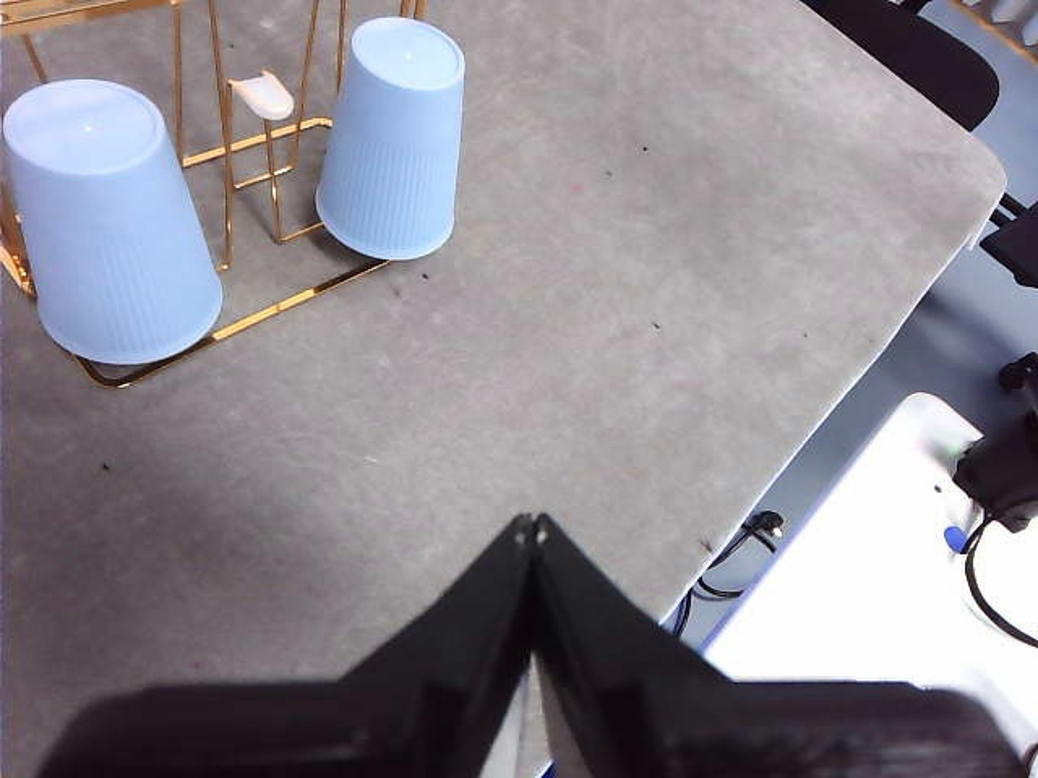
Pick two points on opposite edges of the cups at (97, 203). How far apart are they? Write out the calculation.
Physical size ≈ 12.8 cm
Opposite edges: (57, 81), (151, 362)
Size in pixels = sqrt((151 - 57)^2 + (362 - 81)^2) = 296 px
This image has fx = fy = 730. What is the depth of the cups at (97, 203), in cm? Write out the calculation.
Distance = focal length * physical size / size in pixels = 730 * 12.8 / 296 = 31.6 cm
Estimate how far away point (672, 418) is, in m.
0.484
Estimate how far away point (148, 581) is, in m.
0.351
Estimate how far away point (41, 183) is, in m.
0.281
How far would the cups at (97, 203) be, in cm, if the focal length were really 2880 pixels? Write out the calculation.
Distance = focal length * physical size / size in pixels = 2880 * 12.8 / 296 = 124.5 cm
